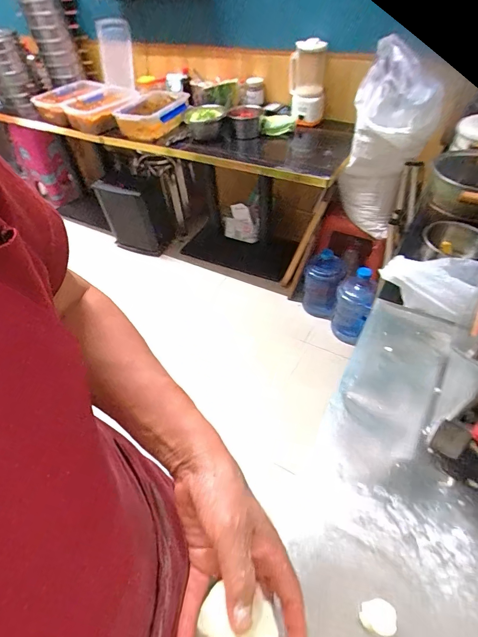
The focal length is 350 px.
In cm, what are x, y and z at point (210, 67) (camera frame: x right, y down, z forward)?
(-14.7, -127.1, 177.4)

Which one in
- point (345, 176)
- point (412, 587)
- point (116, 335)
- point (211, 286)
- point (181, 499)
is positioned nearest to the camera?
point (181, 499)

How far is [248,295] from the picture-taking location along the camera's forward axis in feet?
6.761

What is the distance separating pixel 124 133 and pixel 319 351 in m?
1.439

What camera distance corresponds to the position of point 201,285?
2.206 metres

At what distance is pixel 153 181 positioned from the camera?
2.410 m

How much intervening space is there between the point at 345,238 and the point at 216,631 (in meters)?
1.534

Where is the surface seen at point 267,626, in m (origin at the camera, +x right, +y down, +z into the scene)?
(0.022, 0.233, 0.264)

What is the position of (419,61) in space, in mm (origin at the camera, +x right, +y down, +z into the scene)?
(522, -744, 1013)

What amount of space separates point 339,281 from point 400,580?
123.4cm

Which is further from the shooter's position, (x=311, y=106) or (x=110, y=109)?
(x=110, y=109)

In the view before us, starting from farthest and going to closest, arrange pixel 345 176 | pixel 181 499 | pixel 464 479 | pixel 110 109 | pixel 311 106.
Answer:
pixel 110 109 → pixel 311 106 → pixel 345 176 → pixel 464 479 → pixel 181 499

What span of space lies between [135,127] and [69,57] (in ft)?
3.339

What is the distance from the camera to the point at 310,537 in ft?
1.673

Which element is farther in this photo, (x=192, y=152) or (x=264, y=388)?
(x=264, y=388)

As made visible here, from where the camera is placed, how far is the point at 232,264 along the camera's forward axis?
226.1cm

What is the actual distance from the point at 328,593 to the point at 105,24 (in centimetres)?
255.2

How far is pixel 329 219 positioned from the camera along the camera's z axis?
159.2 cm

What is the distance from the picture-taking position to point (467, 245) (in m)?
0.909

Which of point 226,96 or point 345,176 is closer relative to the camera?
point 345,176

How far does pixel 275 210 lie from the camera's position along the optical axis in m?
1.915

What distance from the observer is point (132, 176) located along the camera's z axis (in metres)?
2.473

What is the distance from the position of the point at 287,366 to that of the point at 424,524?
4.029ft
